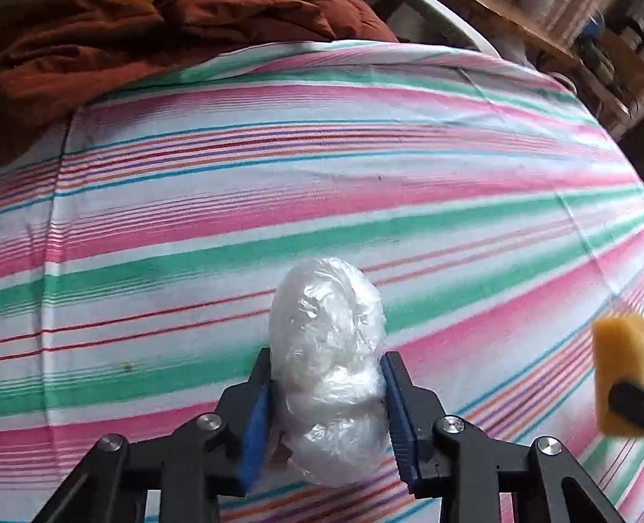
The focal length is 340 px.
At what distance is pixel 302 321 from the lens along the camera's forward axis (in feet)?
0.328

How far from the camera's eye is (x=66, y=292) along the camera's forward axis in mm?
113

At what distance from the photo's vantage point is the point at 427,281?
162mm

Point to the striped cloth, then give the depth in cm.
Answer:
[275, 174], 17.0 cm

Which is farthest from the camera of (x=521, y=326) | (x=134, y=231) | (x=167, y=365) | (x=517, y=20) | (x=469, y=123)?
(x=517, y=20)

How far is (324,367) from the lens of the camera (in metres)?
0.096

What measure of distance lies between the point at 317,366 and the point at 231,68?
202mm

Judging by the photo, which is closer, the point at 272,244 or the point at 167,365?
the point at 167,365

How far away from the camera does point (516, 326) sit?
0.538ft

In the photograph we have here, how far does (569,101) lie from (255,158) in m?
0.531

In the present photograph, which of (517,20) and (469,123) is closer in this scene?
(469,123)

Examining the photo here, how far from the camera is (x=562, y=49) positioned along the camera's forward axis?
0.674 meters

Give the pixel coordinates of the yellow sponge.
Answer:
(630, 370)

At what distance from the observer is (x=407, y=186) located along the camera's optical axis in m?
0.191

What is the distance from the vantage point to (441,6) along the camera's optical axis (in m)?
0.493

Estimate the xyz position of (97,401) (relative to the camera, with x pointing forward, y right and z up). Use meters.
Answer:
(0.098, -0.086, -0.052)

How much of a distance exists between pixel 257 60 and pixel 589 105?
75.45 inches

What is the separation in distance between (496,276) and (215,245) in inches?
6.04

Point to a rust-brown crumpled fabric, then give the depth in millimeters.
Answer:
(155, 37), 171 millimeters

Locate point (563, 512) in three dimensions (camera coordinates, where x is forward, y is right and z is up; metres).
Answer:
(0.039, 0.049, -0.050)
